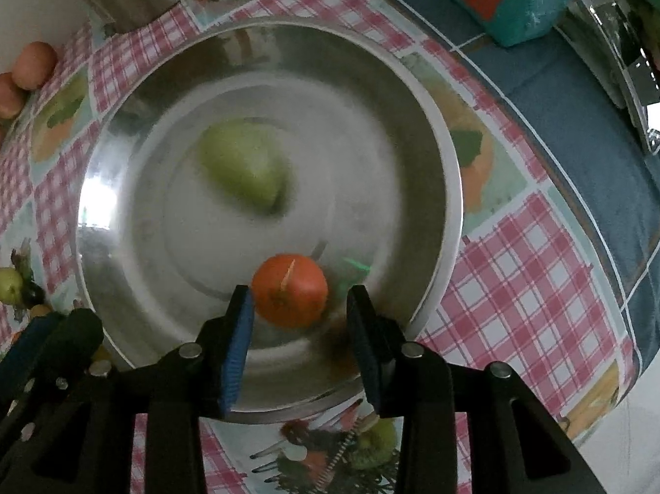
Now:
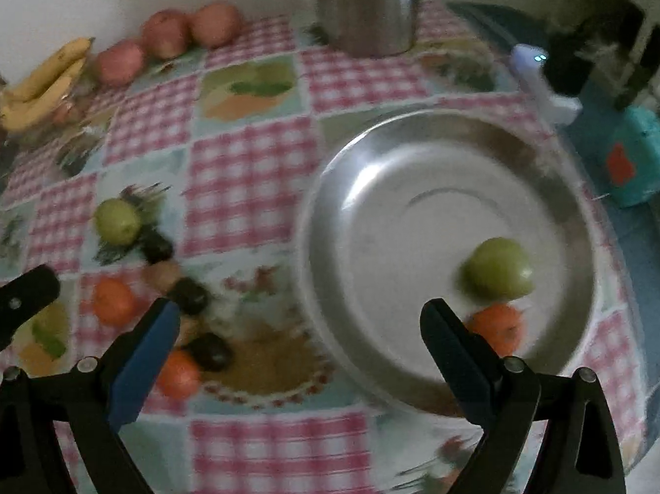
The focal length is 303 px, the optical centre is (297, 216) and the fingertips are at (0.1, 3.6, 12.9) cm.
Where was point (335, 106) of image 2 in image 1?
[113, 97]
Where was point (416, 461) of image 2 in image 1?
[264, 444]
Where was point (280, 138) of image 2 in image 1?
[79, 154]
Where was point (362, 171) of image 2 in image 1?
[125, 158]
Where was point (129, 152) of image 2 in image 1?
[6, 220]
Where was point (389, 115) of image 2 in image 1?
[134, 87]
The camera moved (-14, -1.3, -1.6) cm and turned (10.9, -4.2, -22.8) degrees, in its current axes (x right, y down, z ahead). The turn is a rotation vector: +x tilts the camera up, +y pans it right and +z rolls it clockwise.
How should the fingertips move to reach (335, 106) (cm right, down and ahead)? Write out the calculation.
Same point in image 1: (113, 97)
Lens distortion: too large to triangulate
Estimated depth ≈ 27.2 cm
Right of the camera ≈ 3.6 cm
Down from the camera ≈ -10.5 cm
Offset = (right, down, depth) - fingertips = (3.6, -10.5, 27.2) - (0.1, 3.6, 12.9) = (3.5, -14.1, 14.3) cm
Would closing now pinch that exact spot? no
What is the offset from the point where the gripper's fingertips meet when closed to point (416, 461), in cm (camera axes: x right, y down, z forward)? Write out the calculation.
Same point in image 1: (264, 444)
Lens distortion: too large to triangulate
Estimated depth ≈ 13.1 cm
Right of the camera ≈ 7.4 cm
Down from the camera ≈ 15.2 cm
Offset = (right, down, depth) - fingertips = (7.4, 15.2, 13.1) - (0.1, 3.6, 12.9) = (7.3, 11.6, 0.2) cm
Would closing now pinch that exact spot? no
